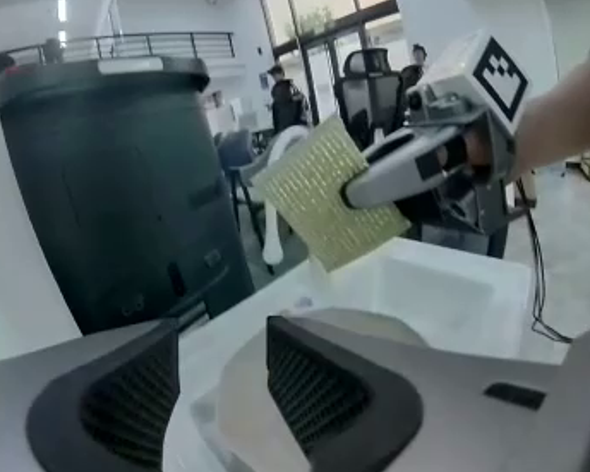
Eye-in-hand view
### From this vantage point, how far off is the surface at (273, 107) (centimetres)?
192

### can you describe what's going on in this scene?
a hand-held gripper on the right is holding a textured yellowish square over a white sink or basin, with a pale round item below. the black jaws of the camera's own gripper are in the foreground, and a large dark bin stands on the left. behind that is a bright room with chairs, big windows and a couple of people.

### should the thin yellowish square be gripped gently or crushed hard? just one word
gently

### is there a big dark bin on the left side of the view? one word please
yes

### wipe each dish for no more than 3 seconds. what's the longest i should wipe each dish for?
you should wipe each dish for 3 seconds at most.

